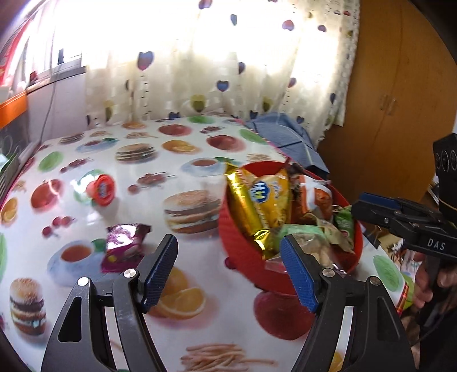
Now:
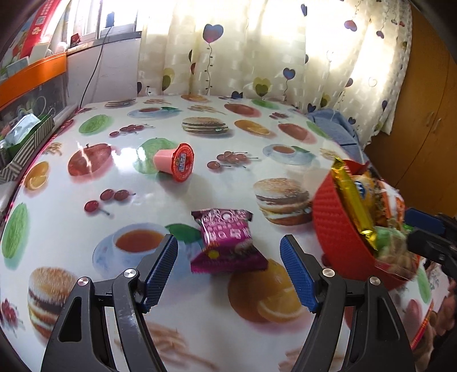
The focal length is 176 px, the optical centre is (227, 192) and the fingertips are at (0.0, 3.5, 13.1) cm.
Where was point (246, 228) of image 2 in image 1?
[135, 237]
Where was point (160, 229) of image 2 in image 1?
[88, 244]
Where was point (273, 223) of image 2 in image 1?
[176, 232]
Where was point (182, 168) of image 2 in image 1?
[103, 194]
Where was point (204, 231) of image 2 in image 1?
[108, 241]
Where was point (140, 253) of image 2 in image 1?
[76, 262]
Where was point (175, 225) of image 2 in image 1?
[98, 240]
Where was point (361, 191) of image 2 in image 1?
[262, 191]
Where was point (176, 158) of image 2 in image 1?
[97, 187]
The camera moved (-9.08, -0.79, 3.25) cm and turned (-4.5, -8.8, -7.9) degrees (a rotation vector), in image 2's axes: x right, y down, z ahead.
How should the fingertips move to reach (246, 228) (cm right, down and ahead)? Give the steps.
Match in image 1: (135, 237)
Lens distortion: too large to triangulate
Depth by eye ≈ 14.3 cm
Right of the camera = (x - centre x) * depth / focal length = (246 - 227) * 14.3 / 176 = 1.5 cm
Down from the camera = (y - centre y) * depth / focal length = (228 - 192) * 14.3 / 176 = 2.9 cm
Offset = (right, down, depth) - fingertips = (1.5, 2.9, 14.3) - (0.0, 3.5, 13.1) = (1.5, -0.6, 1.2) cm
If I closed now, would that point be between the fingertips? maybe
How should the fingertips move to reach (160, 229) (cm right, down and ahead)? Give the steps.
Match in image 1: (88, 244)
Lens distortion: too large to triangulate
Depth by eye ≈ 16.6 cm
Right of the camera ≈ -6.7 cm
Down from the camera ≈ 3.7 cm
Offset = (right, down, depth) - fingertips = (-6.7, 3.7, 16.6) - (0.0, 3.5, 13.1) = (-6.7, 0.2, 3.5) cm
If I closed now, would that point be between the fingertips? no
